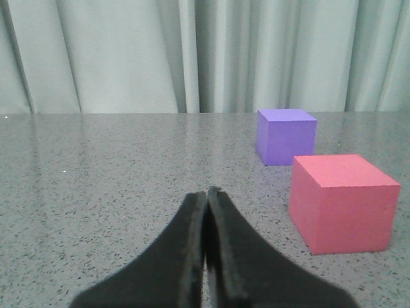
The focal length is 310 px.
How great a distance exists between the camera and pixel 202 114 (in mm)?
645

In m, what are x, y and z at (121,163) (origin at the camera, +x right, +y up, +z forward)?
(-0.110, -0.031, 0.410)

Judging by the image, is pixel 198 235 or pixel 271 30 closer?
pixel 198 235

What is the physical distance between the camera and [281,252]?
0.812 ft

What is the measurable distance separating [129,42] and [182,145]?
0.864 feet

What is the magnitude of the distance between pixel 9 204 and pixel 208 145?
0.26 meters

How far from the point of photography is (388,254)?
245 millimetres

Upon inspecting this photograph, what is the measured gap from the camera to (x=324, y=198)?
23.0cm

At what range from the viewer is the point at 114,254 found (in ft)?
0.81

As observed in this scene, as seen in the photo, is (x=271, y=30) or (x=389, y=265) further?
(x=271, y=30)

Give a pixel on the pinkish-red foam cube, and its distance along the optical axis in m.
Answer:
[343, 202], 0.232 m

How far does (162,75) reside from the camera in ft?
2.08

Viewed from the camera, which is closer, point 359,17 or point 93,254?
point 93,254

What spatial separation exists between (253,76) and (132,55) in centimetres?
25.4

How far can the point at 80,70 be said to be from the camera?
0.63m

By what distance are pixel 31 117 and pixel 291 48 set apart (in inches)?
21.30

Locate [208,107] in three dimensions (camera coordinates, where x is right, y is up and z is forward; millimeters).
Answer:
(7, 69, 684)

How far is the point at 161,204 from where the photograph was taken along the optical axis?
12.40 inches
